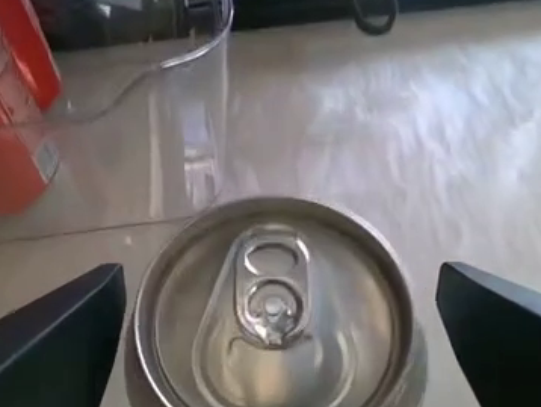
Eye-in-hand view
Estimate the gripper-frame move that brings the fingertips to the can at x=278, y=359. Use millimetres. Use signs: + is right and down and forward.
-3, +5, -20
